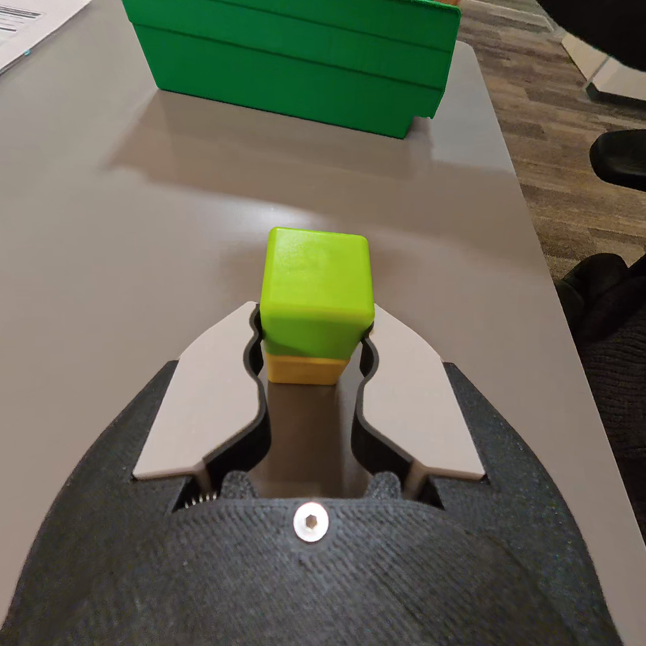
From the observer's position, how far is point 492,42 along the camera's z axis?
2.555 meters

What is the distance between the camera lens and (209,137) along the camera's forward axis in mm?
273

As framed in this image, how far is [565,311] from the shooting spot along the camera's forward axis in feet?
0.998

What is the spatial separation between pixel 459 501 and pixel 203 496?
55 millimetres

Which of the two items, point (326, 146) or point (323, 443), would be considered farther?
point (326, 146)

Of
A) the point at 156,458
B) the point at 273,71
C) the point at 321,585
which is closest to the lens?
the point at 321,585

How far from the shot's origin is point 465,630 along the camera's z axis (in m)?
0.039

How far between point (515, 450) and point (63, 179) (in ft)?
1.074

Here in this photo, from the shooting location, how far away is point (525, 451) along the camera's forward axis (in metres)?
0.067

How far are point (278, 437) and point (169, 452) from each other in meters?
0.099

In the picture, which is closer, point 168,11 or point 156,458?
point 156,458

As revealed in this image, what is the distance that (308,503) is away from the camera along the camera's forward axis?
52 mm

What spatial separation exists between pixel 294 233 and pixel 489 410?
92mm

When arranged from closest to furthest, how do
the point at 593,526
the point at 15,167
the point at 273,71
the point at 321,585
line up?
the point at 321,585, the point at 593,526, the point at 15,167, the point at 273,71

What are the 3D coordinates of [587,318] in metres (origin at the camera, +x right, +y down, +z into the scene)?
(0.251, -0.004, 0.279)

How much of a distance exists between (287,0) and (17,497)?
36.4 centimetres

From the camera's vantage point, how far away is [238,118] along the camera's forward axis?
294mm

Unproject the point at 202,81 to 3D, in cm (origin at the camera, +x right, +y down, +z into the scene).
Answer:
(-12.0, -23.9, 28.5)

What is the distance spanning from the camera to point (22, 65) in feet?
0.937

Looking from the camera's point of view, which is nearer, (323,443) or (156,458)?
(156,458)

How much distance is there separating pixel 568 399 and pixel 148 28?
44.5 cm

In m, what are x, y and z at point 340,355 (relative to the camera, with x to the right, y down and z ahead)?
(0.007, 0.015, 0.129)

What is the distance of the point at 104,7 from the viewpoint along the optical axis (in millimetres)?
368
